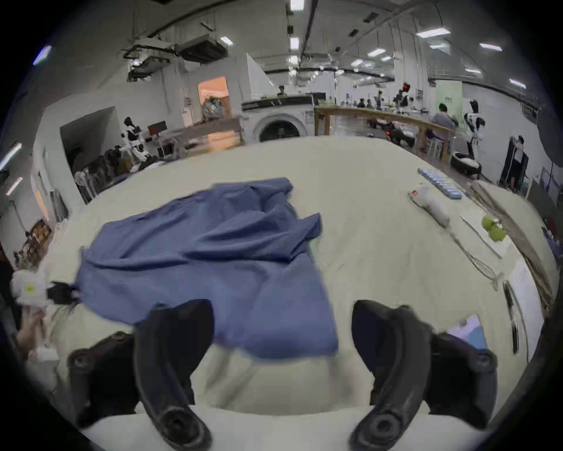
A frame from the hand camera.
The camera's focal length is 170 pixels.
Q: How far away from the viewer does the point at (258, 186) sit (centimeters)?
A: About 29.5 centimeters from the camera.
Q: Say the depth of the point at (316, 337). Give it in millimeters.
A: Depth: 133 millimeters.
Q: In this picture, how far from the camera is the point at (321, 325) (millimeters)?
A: Somewhere near 140 millimeters.
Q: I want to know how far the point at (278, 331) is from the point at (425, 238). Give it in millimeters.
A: I get 273 millimeters.
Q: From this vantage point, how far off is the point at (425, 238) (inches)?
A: Somewhere near 8.5 inches.
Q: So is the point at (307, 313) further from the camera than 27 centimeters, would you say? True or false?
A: False
